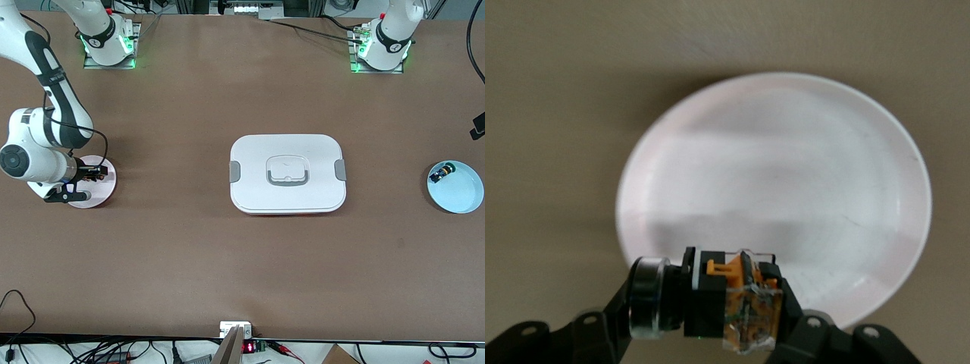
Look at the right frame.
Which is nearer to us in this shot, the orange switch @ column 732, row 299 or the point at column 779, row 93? the orange switch @ column 732, row 299
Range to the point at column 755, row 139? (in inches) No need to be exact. roughly 7 in
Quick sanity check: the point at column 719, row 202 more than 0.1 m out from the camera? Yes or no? yes
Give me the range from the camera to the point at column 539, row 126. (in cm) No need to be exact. roughly 17 cm
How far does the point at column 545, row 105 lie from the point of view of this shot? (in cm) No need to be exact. roughly 17 cm
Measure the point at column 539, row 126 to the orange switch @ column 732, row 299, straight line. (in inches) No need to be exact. roughly 6 in
